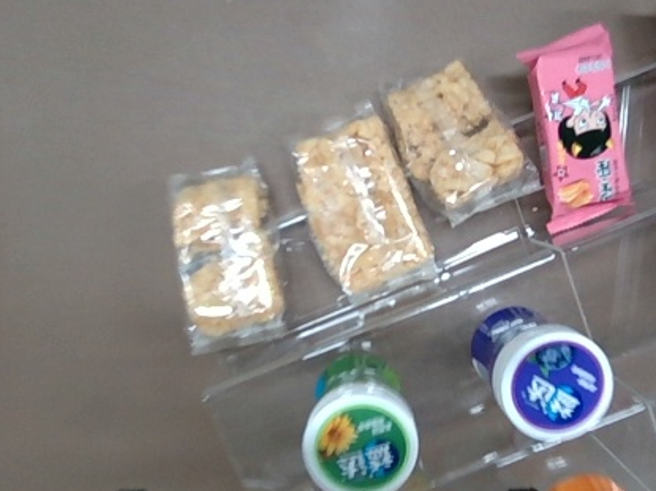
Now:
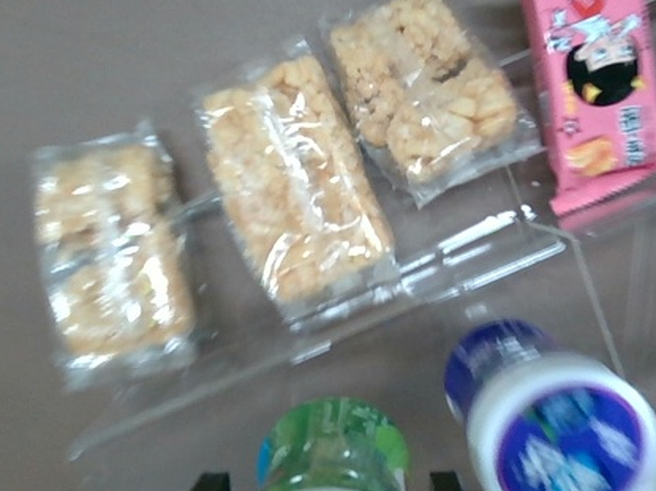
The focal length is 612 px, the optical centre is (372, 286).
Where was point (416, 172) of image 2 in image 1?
[452, 202]
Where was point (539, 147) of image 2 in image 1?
[539, 186]
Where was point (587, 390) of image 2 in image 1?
[568, 345]
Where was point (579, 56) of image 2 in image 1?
[568, 124]
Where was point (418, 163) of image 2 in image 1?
[453, 195]
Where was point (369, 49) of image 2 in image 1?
[417, 111]
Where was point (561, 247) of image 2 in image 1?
[553, 257]
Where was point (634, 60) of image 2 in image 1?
[606, 128]
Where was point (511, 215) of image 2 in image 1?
[516, 232]
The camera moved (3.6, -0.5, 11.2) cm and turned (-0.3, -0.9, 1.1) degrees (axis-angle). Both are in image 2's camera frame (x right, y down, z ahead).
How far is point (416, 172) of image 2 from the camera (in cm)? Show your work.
Same point in image 1: (452, 202)
Lens distortion: small
Without the rotation = (452, 202) rotated by (0.3, 0.9, -1.1) degrees = (460, 197)
Parallax in x = 460 - 416 = 44 px
Pixels from centre = 460 - 372 = 88 px
Depth = (focal length × move right - pixels from centre × move ahead) / parallax = (612 × 3.6 - 88 × 11.2) / 44 = (2203.2 - 985.6) / 44 = 1217.6 / 44 = 27.7 cm
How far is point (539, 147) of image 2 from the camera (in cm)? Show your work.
Same point in image 1: (539, 186)
Lens distortion: small
Without the rotation = (539, 186) rotated by (0.3, 0.9, -1.1) degrees = (548, 179)
Parallax in y = 179 - 147 = 32 px
Pixels from centre = 179 - 286 = -107 px
Depth = (focal length × move down - pixels from centre × move ahead) / parallax = (612 × (-0.5) - (-107) × 11.2) / 32 = (-306 - (-1198.4)) / 32 = 892.4 / 32 = 27.9 cm
